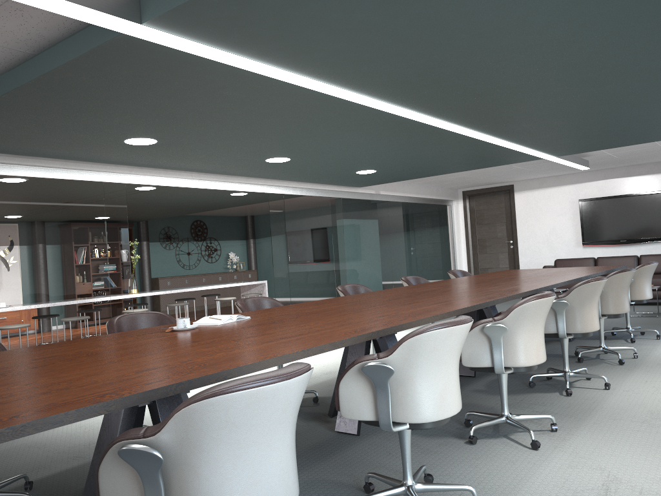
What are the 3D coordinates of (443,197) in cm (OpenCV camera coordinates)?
(214, -95, 1089)

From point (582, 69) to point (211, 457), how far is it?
10.4ft

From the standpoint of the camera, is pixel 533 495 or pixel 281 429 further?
pixel 533 495

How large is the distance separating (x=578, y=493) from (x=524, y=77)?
235 cm

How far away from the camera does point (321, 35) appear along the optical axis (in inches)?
103

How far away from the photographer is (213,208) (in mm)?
10303

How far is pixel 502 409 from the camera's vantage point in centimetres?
308

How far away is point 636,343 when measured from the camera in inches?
214

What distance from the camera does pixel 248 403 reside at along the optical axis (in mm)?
1269

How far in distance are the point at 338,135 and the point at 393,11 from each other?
2.40 meters

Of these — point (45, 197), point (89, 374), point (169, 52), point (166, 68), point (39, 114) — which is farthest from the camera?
point (45, 197)

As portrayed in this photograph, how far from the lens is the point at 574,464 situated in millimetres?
2619

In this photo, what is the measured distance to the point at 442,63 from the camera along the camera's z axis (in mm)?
3131

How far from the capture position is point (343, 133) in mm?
4741

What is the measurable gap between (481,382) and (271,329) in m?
2.27

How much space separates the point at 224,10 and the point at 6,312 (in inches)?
142

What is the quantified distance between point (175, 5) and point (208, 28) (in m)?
0.24

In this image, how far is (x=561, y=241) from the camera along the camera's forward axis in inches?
403

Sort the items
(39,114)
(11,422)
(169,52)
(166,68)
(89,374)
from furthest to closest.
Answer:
(39,114) > (166,68) > (169,52) > (89,374) > (11,422)

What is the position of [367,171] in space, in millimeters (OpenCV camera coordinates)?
(451, -929, 6951)

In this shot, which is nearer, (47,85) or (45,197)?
(47,85)

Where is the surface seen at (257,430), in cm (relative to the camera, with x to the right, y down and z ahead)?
(-17, 42, 132)

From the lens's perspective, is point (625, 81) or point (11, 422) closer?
point (11, 422)
